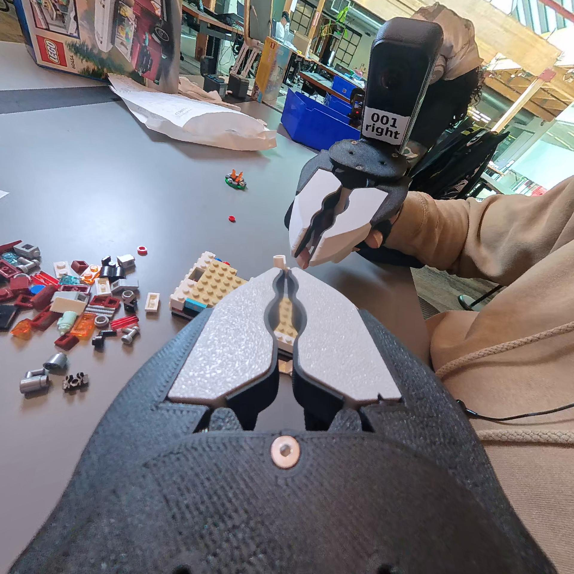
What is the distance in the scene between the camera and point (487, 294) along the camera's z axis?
210.3cm

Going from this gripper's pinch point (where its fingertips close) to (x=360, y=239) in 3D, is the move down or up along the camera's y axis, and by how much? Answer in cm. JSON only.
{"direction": "up", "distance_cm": 2.9}

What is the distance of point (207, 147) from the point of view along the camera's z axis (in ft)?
1.39

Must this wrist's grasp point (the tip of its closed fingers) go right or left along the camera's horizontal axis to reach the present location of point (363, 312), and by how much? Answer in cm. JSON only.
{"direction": "right", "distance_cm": 3.1}

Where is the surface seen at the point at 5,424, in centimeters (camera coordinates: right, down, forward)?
(-13.9, 6.8, 11.9)

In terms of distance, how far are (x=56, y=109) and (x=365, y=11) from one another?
23.485ft

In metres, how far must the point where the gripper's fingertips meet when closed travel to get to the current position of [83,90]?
0.51

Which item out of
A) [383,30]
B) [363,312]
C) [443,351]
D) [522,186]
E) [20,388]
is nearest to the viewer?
[363,312]

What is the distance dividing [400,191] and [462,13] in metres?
7.09

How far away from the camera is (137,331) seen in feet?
0.56

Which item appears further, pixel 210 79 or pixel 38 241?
pixel 210 79

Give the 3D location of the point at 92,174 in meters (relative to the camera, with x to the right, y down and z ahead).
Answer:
(-0.212, -0.122, 0.262)

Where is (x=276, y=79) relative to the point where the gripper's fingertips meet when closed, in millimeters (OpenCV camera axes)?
(-43, -884, 892)

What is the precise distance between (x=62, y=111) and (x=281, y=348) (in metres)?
0.43

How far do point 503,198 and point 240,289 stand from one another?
427mm

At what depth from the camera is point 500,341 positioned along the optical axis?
21.7cm

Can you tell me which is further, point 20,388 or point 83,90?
point 83,90

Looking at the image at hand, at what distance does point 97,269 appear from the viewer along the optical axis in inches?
7.43

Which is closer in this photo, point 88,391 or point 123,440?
point 123,440

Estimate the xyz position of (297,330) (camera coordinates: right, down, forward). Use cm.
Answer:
(0.5, 1.9, 10.6)

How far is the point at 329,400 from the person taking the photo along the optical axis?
6.7 centimetres

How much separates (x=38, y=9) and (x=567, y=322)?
0.73m

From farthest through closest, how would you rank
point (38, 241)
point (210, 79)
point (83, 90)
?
point (210, 79) → point (83, 90) → point (38, 241)

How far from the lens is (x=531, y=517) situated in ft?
0.45

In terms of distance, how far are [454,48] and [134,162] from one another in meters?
1.09

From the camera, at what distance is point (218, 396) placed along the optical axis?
2.53 inches

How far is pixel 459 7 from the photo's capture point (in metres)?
4.30
